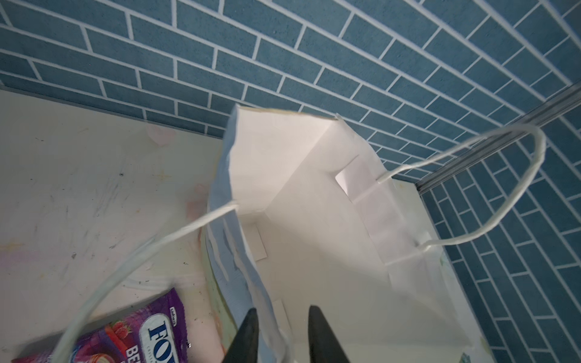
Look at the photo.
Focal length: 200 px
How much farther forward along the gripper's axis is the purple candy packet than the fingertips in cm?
9.0cm
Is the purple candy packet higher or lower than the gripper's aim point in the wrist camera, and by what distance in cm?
17.7cm down
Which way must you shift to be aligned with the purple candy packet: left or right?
left
